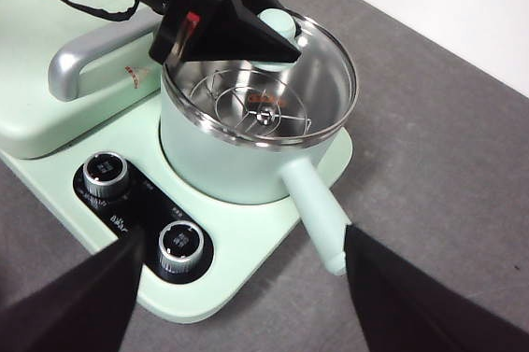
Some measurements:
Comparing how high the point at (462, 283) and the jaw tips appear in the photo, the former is lower.
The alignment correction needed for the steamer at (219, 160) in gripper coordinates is 0.019m to the left and 0.055m down.
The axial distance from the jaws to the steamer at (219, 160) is 0.181m.
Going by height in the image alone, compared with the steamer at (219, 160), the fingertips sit lower.
